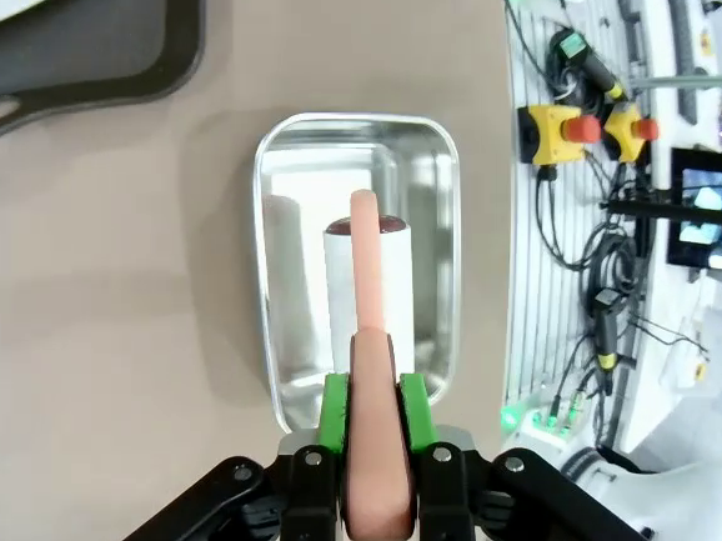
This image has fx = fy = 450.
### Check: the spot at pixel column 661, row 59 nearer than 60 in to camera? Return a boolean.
True

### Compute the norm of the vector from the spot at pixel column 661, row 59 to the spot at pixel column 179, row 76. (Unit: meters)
0.931 m.

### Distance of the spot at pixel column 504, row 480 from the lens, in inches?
3.7 in.

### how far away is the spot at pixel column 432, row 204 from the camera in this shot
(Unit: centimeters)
28.7 cm.

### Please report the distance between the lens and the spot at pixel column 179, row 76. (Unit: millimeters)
206 mm.

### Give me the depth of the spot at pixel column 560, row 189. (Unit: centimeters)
64.5 cm.

